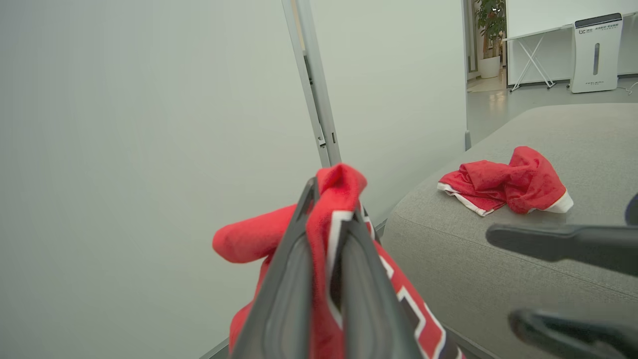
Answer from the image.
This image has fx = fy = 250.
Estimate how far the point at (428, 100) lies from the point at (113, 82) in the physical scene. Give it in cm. 103.2cm
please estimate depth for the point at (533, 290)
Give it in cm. 34.2cm
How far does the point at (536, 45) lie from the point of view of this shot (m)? 2.706m
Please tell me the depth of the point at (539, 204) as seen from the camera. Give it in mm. 374mm
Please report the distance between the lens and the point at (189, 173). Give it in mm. 524mm
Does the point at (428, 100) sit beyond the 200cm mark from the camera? no
